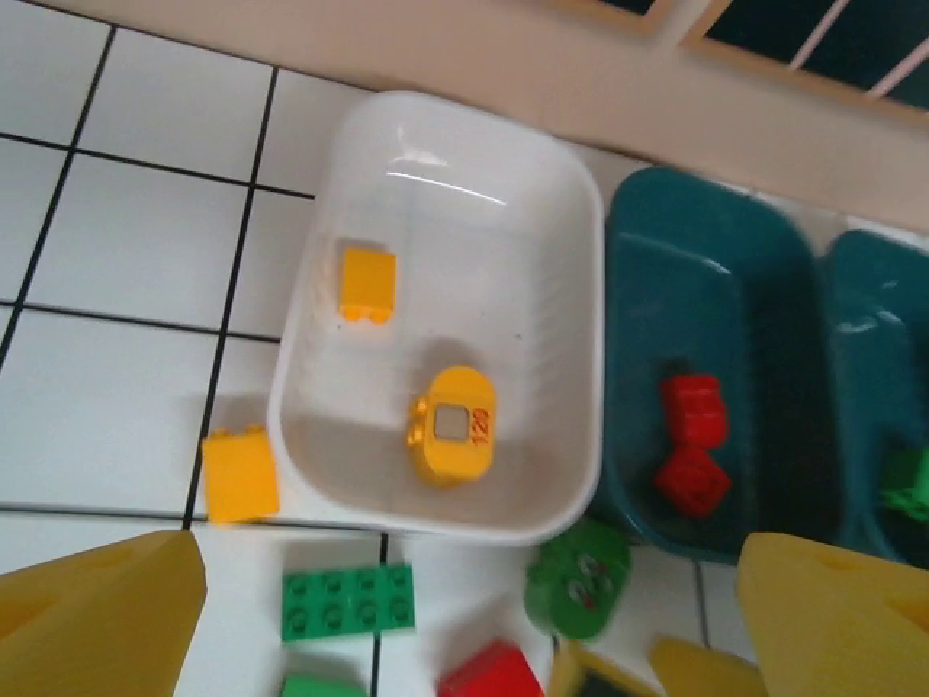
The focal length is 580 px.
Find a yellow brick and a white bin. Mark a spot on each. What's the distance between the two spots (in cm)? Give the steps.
Yellow brick: pixel (366, 280), depth ≈ 33.6 cm
White bin: pixel (450, 138), depth ≈ 35.6 cm
Gap in the image plane ≈ 10.3 cm
Depth gap = 35.6 − 33.6 = 2.0 cm
Straight-line distance = √(gap in the image plane² + depth gap²) = √(10.3² + 2.0²) = 10.5 cm
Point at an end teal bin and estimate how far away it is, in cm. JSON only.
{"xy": [878, 291], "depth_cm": 46.7}
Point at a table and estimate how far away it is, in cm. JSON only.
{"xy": [116, 247], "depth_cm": 31.7}
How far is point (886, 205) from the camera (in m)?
0.51
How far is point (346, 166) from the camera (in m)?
0.34
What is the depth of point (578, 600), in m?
0.30
